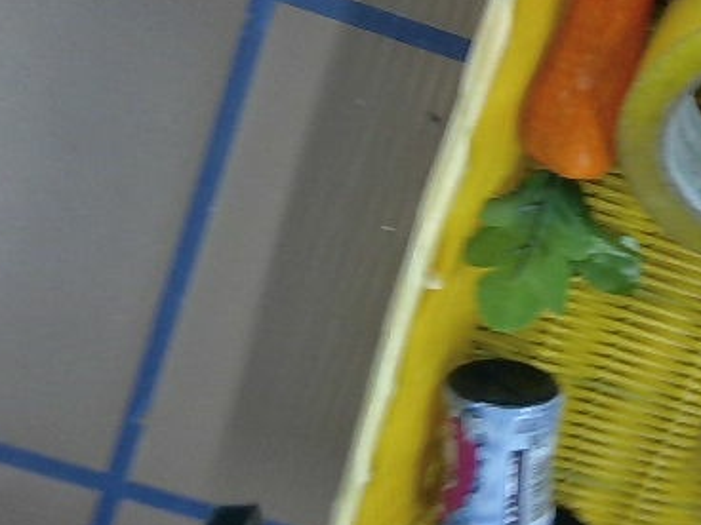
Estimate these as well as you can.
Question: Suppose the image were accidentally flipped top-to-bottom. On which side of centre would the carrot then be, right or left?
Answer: Right

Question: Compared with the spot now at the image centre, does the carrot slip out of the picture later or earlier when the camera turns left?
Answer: Earlier

